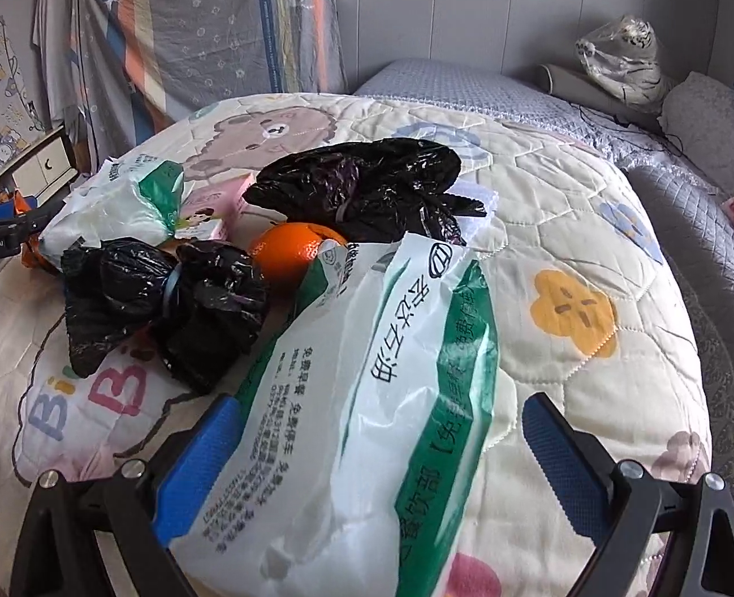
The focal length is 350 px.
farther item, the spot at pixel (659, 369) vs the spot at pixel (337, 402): The spot at pixel (659, 369)
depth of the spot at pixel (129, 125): 1464 millimetres
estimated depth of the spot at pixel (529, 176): 299 millimetres
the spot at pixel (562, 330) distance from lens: 173 millimetres
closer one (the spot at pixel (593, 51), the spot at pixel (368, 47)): The spot at pixel (593, 51)
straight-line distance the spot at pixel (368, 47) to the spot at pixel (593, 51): 1174 millimetres
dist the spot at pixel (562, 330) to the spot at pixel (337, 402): 145 millimetres
